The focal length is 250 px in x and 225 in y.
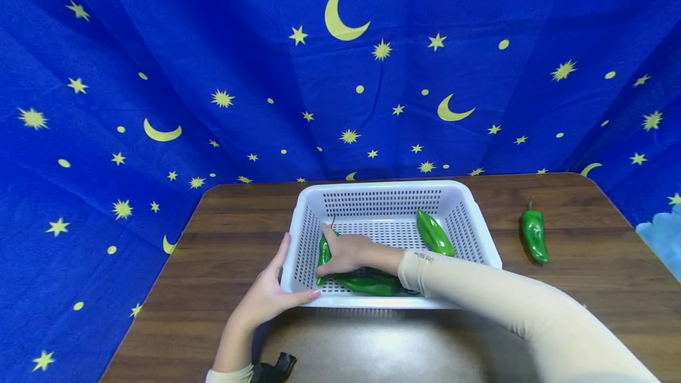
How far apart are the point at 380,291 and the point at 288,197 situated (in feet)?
1.225

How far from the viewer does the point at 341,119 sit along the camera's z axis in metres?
0.521

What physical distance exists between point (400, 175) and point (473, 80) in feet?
0.961

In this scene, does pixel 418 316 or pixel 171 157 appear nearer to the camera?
pixel 418 316

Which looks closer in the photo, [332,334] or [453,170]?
[332,334]

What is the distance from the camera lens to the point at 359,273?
0.507 metres

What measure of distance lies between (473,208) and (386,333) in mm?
290

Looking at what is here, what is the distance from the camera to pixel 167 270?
557 mm

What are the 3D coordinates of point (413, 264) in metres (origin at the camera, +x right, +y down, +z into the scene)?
(0.098, 0.112, 0.348)

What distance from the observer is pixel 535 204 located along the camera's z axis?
57.3 cm

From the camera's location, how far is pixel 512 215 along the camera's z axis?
0.566m

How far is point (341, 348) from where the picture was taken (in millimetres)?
424

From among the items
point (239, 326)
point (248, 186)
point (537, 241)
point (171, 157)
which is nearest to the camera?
point (239, 326)

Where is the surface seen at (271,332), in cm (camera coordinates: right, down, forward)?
(-12.7, 28.2, 45.3)

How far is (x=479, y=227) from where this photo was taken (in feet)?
1.443

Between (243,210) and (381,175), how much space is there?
38.2cm

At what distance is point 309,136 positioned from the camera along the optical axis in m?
0.549

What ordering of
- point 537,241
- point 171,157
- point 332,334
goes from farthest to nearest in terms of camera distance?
point 171,157, point 537,241, point 332,334

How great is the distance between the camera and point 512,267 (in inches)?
19.43

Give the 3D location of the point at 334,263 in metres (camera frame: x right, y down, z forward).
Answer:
(-0.014, 0.141, 0.441)

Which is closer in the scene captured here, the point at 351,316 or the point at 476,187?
the point at 351,316

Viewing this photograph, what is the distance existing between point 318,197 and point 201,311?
33.5cm

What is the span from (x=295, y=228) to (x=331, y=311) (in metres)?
0.184
